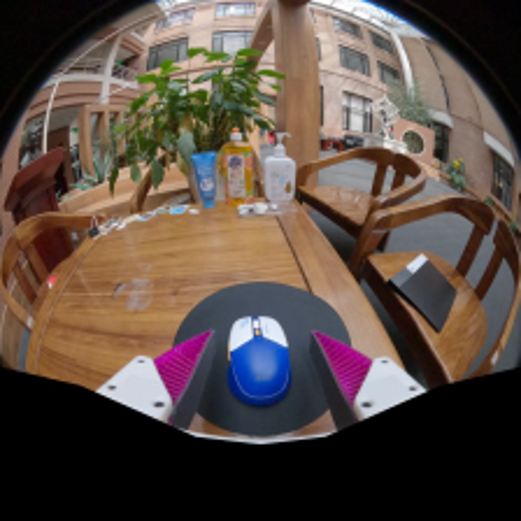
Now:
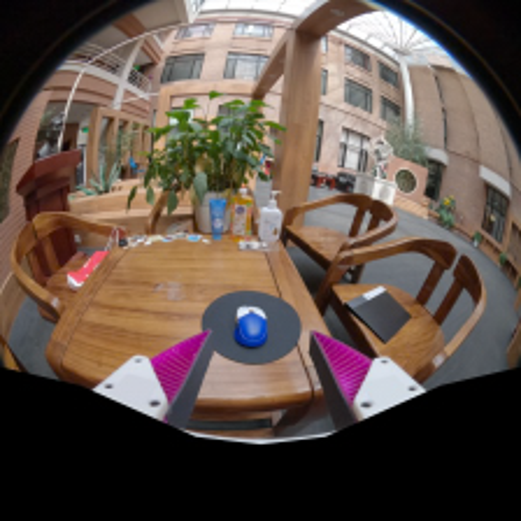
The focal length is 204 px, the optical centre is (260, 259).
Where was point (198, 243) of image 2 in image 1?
[184, 215]
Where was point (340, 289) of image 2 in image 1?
[378, 261]
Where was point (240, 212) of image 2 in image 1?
[236, 166]
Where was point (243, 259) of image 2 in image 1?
[245, 229]
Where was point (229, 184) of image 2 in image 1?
[223, 142]
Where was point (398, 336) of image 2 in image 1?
[449, 321]
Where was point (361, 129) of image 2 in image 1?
[362, 91]
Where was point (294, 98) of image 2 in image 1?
[289, 54]
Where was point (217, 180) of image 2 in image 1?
[209, 141]
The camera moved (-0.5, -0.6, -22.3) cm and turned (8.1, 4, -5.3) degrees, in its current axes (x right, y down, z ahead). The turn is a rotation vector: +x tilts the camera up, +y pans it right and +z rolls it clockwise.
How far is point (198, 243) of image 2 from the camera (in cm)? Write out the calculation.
Match in image 1: (184, 215)
Lens distortion: too large to triangulate
Depth by eye ≈ 74.8 cm
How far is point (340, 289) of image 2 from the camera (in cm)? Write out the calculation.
Match in image 1: (378, 261)
Lens distortion: too large to triangulate
Depth by eye ≈ 84.1 cm
